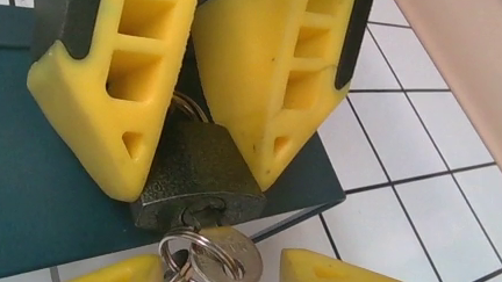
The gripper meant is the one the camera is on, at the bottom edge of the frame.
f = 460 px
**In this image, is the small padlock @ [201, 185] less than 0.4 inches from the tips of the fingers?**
no

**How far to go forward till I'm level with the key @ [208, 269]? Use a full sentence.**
The approach-axis offset between the TCP and the key @ [208, 269] is 6 millimetres.

